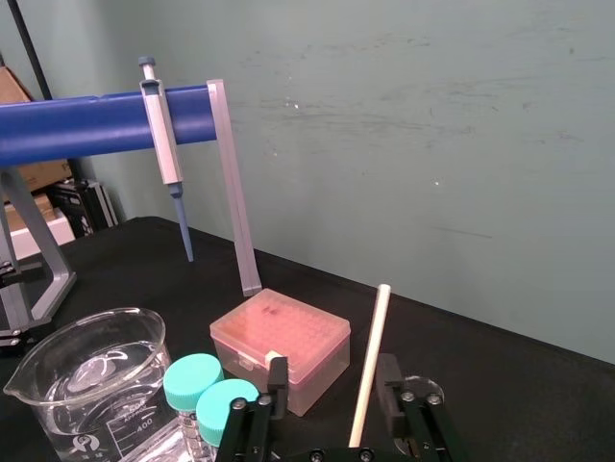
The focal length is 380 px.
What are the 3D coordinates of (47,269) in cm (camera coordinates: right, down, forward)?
(-46.1, 5.6, 65.5)

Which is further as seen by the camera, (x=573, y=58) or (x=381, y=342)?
(x=573, y=58)

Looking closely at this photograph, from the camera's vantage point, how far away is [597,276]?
58.1 centimetres

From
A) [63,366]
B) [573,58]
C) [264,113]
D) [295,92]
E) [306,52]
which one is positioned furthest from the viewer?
[264,113]

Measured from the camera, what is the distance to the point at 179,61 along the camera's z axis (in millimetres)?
1014

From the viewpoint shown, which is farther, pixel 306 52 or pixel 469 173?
pixel 306 52

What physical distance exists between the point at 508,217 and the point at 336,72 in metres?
0.413

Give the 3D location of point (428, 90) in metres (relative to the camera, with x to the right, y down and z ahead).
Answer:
(0.197, -0.247, 0.637)

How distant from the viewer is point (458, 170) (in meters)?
0.656

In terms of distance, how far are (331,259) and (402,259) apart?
199 millimetres

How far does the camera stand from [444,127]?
25.31 inches

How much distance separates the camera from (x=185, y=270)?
1.981 ft

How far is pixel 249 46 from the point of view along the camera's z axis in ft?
2.763

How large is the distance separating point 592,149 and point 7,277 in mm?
731

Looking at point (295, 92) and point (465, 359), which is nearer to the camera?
point (465, 359)

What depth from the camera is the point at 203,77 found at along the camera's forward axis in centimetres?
97.7

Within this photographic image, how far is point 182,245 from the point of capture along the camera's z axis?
69.5 centimetres

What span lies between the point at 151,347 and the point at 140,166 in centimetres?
129.6

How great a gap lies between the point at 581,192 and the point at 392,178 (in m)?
0.310

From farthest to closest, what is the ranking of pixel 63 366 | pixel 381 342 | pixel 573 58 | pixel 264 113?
pixel 264 113 → pixel 573 58 → pixel 381 342 → pixel 63 366

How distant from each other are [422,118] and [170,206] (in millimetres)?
1013

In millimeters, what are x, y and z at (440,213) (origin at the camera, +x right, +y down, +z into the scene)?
(242, -45, 708)

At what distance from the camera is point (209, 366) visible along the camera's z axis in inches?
8.97
